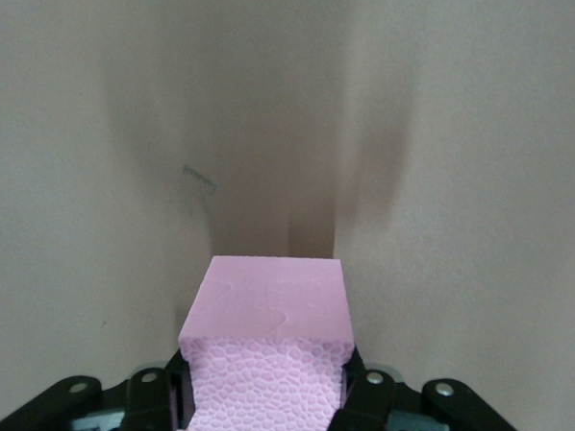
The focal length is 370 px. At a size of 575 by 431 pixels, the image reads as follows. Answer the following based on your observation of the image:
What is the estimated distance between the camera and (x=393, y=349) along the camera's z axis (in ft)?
0.683

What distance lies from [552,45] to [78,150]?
0.750ft

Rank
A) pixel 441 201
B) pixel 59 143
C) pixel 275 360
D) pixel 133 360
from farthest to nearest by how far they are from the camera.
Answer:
pixel 133 360
pixel 59 143
pixel 441 201
pixel 275 360

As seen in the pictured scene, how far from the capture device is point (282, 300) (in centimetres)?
14.1

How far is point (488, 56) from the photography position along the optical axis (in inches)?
6.08

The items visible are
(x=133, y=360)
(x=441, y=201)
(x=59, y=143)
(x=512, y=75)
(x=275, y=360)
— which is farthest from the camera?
(x=133, y=360)

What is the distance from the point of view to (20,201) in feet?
0.711

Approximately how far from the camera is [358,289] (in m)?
0.199

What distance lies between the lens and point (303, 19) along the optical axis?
162 millimetres

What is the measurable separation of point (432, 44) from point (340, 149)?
59mm

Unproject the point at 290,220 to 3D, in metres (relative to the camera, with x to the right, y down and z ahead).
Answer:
(0.002, 0.002, 0.193)

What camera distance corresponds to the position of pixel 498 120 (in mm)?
162

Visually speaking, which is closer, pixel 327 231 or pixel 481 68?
pixel 481 68

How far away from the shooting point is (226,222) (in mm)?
199

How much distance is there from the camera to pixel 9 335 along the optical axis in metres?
0.253

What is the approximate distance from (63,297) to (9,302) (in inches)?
1.65

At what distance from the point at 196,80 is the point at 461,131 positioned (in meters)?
0.125

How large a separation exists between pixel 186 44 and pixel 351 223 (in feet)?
0.381

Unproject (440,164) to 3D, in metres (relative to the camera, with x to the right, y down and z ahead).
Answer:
(0.072, -0.024, 0.172)

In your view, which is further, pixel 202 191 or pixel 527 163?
pixel 202 191

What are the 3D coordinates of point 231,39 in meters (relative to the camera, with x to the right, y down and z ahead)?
(-0.025, -0.080, 0.169)

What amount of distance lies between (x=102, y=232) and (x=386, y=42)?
0.589 feet

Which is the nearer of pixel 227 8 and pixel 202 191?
pixel 227 8
